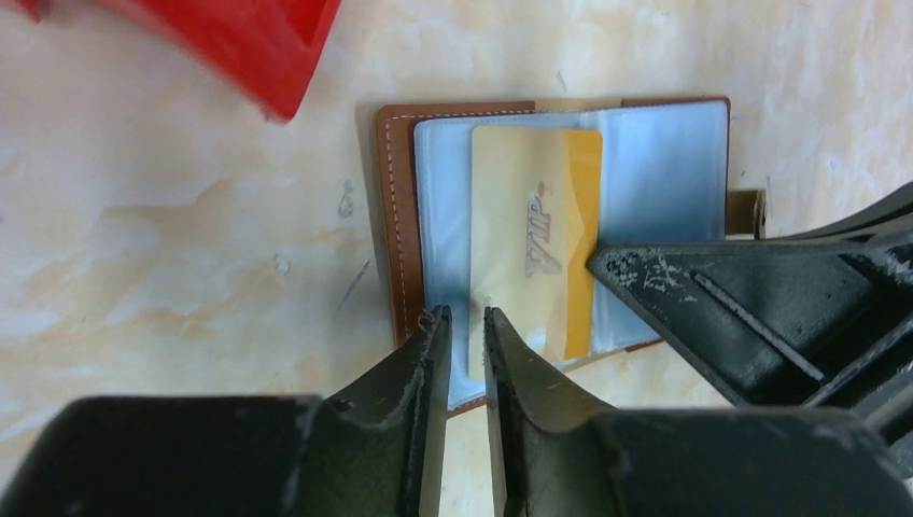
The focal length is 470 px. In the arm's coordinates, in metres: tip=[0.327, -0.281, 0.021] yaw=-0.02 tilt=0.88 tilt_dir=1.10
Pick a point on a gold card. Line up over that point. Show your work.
Gold card: at (537, 166)
Spot straight below the gripper: (455, 315)
Error right in the image ≈ 0.029 m
Error up in the image ≈ 0.050 m
Image right, in the arm's axes = (cos(yaw), sin(yaw)) = (cos(-0.02), sin(-0.02)) = (1.000, -0.020)
Image up, in the arm's axes = (-sin(yaw), cos(yaw)) = (0.020, 1.000)
Move = error right * image right + error up * image up = 0.029 * (1.000, -0.020) + 0.050 * (0.020, 1.000) = (0.030, 0.049) m
Goal = tip + move = (0.327, -0.281) + (0.030, 0.049) = (0.357, -0.232) m
Length of the move = sqrt(0.030^2 + 0.049^2) = 0.057 m
Already lined up (within 0.02 m)? 0.057 >= 0.02, so no
